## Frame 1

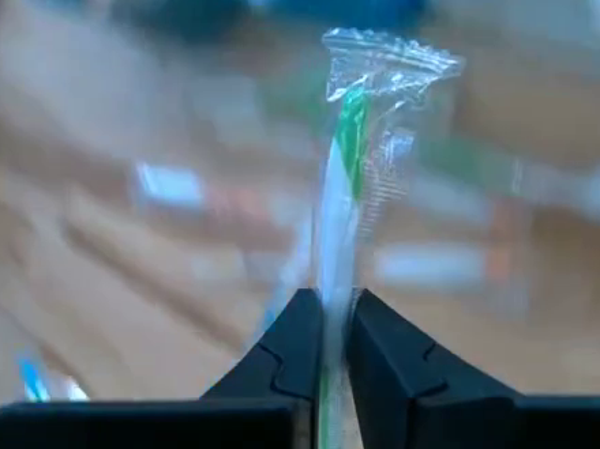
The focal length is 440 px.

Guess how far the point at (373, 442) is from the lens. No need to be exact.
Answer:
8 centimetres
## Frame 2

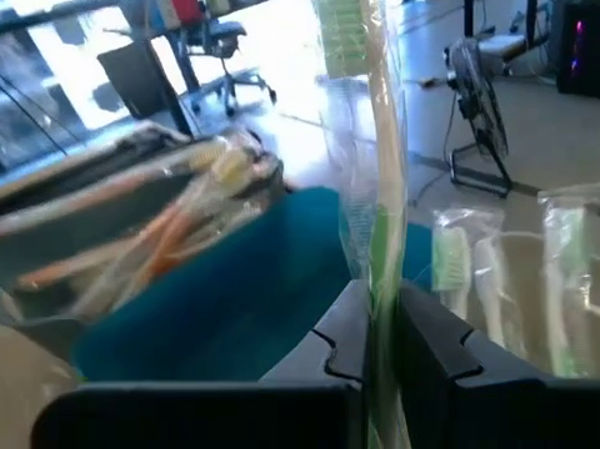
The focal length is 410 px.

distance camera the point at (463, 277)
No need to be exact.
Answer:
17 centimetres
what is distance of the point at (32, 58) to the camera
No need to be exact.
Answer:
299 centimetres
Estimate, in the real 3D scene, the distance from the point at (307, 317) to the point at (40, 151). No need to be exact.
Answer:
359 centimetres
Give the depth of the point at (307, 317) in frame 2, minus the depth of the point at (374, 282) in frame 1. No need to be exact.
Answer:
4 centimetres
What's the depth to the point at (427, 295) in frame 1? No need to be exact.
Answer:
23 centimetres
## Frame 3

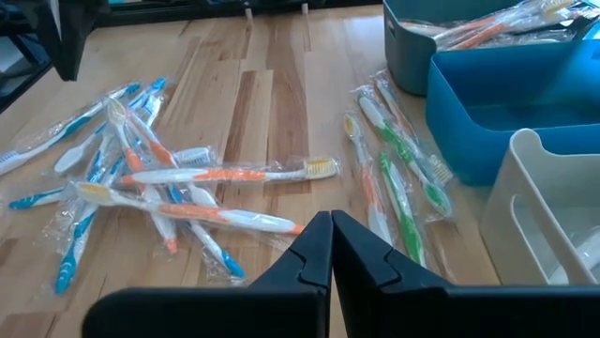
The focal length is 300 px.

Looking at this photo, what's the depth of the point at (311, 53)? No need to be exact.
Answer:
45 centimetres
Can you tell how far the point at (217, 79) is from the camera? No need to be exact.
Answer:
42 centimetres
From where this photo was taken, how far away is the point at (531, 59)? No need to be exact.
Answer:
30 centimetres
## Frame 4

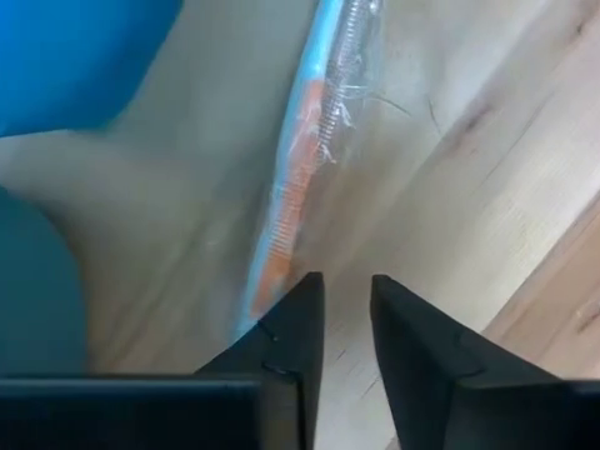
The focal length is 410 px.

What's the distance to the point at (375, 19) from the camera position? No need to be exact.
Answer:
10 centimetres
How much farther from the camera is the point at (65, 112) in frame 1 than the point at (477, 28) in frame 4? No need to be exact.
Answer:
29 centimetres
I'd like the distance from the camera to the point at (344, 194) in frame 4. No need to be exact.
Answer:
11 centimetres
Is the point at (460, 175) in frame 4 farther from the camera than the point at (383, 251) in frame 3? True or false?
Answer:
true
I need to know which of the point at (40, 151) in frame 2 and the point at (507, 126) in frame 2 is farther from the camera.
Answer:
the point at (40, 151) in frame 2
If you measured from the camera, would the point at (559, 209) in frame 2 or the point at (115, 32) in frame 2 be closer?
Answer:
the point at (559, 209) in frame 2
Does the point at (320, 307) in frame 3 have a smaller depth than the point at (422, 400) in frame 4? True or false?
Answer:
true
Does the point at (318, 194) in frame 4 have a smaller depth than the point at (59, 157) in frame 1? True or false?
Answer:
true
